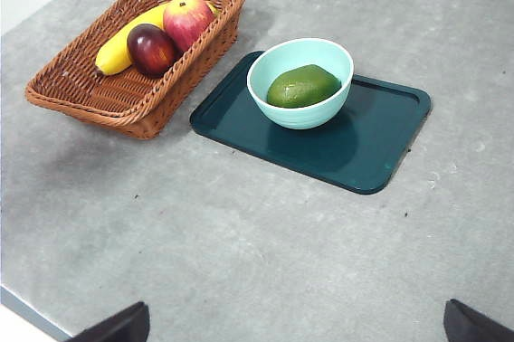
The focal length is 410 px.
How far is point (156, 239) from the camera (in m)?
0.43
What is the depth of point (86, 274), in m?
0.42
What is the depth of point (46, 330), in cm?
39.3
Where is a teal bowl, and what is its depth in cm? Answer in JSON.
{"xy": [299, 111], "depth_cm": 43.2}
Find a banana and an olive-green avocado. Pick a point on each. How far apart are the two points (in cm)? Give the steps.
Banana: at (123, 50), depth ≈ 55.5 cm
Olive-green avocado: at (303, 85), depth ≈ 45.8 cm
Gap across the image ≈ 25.4 cm
Depth gap = 55.5 - 45.8 = 9.7 cm
Straight-line distance = √(gap across the image² + depth gap²) = √(25.4² + 9.7²) = 27.2 cm
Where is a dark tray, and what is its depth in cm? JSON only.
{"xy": [380, 136], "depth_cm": 46.6}
